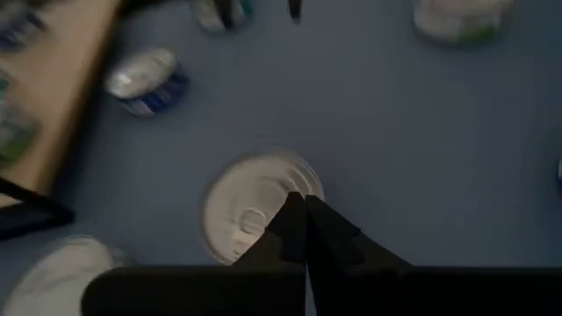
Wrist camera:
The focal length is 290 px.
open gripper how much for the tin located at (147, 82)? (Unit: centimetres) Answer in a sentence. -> The real width of the tin located at (147, 82) is roughly 7.2 centimetres.
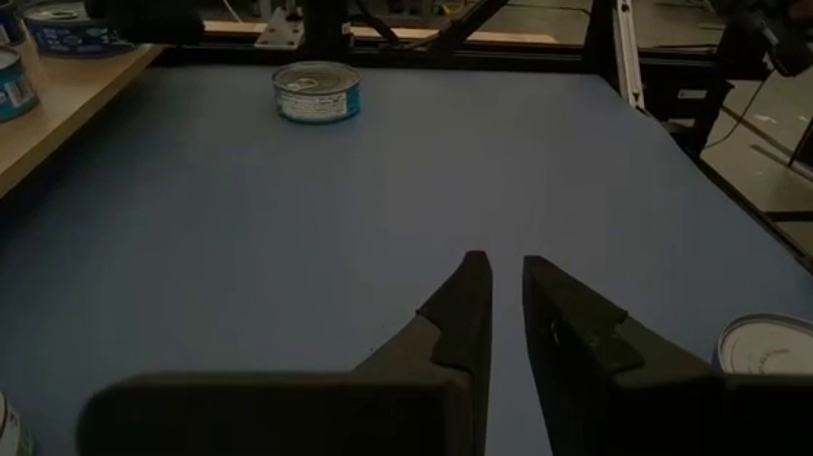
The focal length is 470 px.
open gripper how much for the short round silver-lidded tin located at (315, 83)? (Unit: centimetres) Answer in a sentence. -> The real width of the short round silver-lidded tin located at (315, 83) is roughly 7.6 centimetres.
